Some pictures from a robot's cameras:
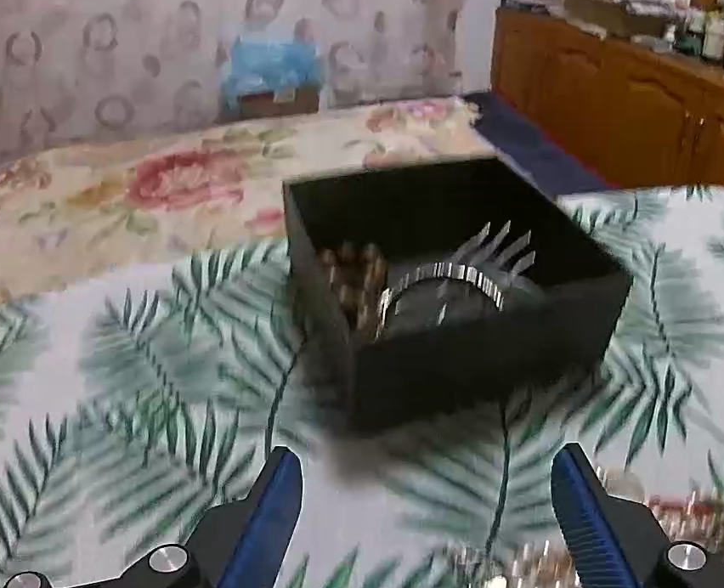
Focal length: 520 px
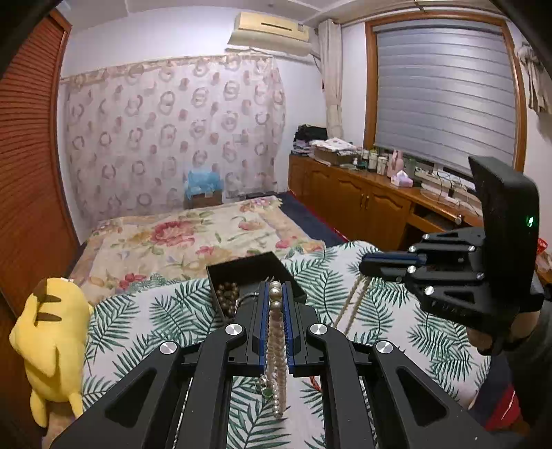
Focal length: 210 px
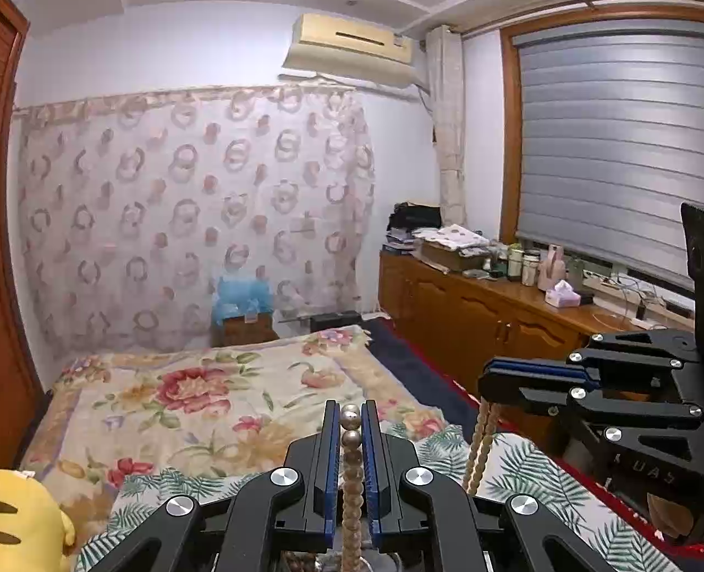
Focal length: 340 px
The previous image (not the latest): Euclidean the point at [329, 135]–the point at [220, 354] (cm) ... 234.5
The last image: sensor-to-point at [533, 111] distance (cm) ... 165.1
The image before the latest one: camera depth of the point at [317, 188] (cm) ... 200.1
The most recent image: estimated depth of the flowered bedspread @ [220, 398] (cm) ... 102.0
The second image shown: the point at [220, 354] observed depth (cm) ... 6.5
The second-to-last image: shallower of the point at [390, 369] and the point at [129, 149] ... point at [390, 369]
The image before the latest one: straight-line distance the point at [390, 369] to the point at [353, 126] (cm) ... 230.3
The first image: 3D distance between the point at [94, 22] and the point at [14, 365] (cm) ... 186.6
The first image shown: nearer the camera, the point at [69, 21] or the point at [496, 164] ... point at [496, 164]
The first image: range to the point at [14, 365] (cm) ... 24.4
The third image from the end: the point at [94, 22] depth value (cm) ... 156.3
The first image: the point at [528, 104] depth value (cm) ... 198.2
